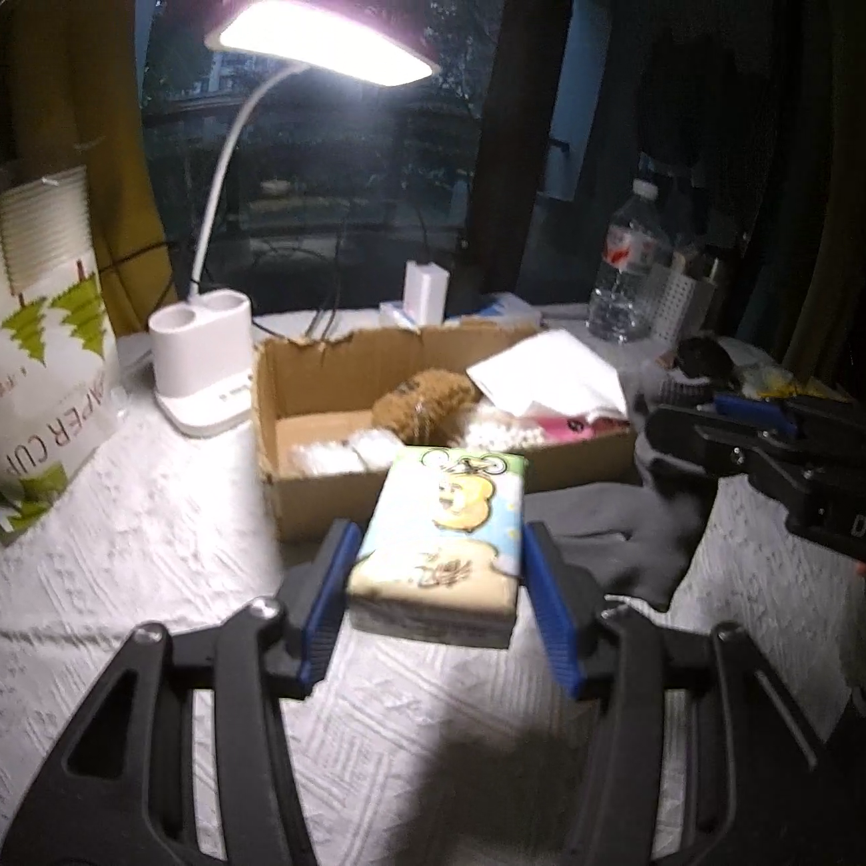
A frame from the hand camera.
[request] Someone behind the camera is looking at the sock near x=613, y=533. Which way should they turn their head to see the tissue pack near x=446, y=533, right or left?
[reply] left
[request] Turn the picture upside down. Is the tissue pack near x=446, y=533 now to the left or right of the sock near x=613, y=533?
[reply] right
